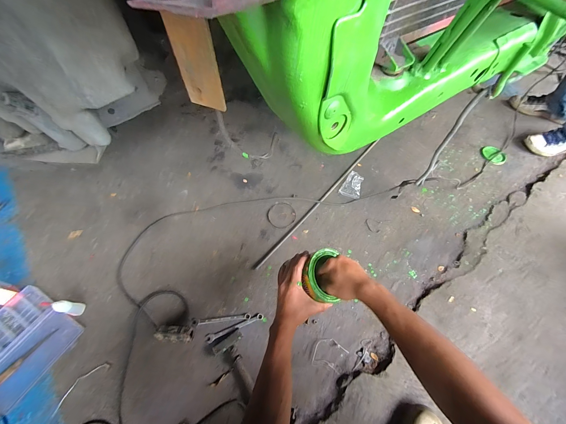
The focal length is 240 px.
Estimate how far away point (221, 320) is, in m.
0.665
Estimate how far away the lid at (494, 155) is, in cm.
100.9
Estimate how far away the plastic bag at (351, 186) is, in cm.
89.2
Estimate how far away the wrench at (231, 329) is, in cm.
65.8
